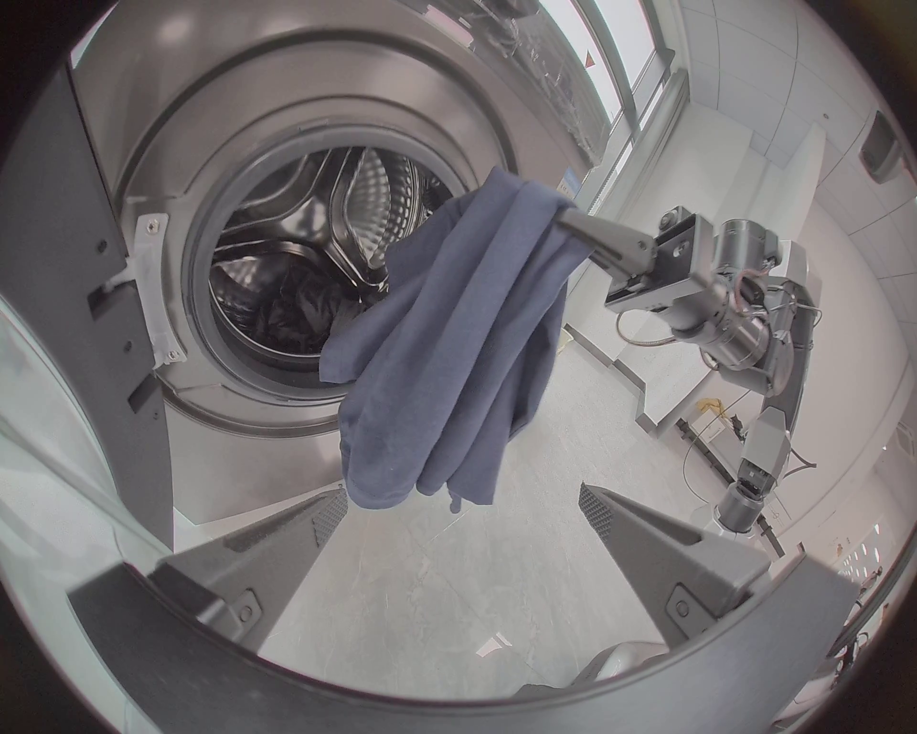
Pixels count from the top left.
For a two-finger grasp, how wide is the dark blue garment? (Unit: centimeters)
about 16 centimeters
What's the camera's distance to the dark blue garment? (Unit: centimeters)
about 16 centimeters
